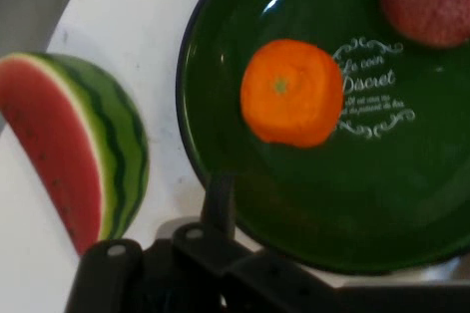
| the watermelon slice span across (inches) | 3.0 |
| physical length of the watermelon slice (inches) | 4.9 |
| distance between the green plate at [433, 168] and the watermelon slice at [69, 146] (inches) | 8.6 |
